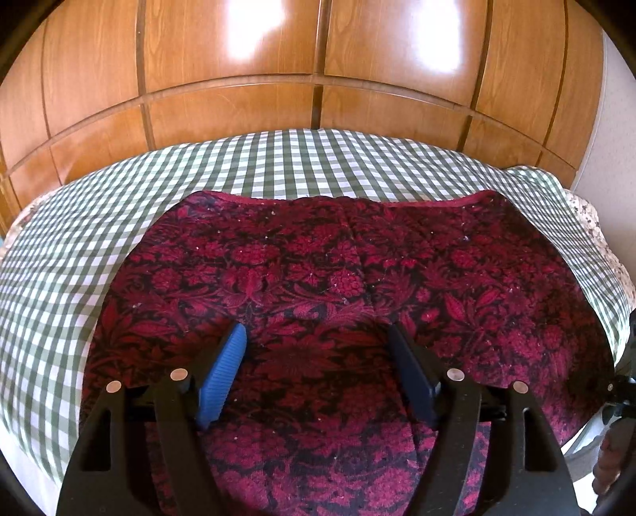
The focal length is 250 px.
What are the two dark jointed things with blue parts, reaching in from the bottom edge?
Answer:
Gripper fingers
How far is the spot at pixel (169, 266) from where the picture was taken?
Answer:
15.6 cm
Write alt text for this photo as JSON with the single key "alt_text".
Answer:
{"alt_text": "Wrist-camera view of two black gripper fingers over a dark red patterned cloth on a checked cover, with shiny wood panels behind."}
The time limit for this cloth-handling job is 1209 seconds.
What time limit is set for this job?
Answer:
1209 seconds
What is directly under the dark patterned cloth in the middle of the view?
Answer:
A green and white checked cloth
I'm trying to tell which is farther from the camera, the dark red floral garment at (342, 278) or the spot at (239, 103).
Answer:
The spot at (239, 103)
